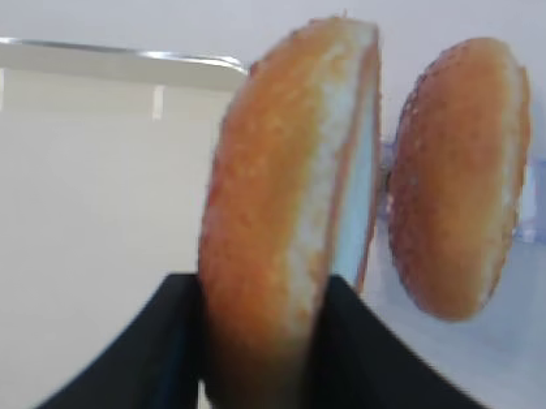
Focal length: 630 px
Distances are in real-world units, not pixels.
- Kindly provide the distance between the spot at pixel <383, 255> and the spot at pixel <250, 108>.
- About 17 centimetres
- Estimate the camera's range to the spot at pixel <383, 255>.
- About 27 centimetres
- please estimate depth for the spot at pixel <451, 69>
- About 19 centimetres
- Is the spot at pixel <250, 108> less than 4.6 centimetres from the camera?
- No
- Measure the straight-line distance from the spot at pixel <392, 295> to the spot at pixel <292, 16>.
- About 12 centimetres
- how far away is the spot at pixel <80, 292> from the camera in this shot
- About 29 centimetres
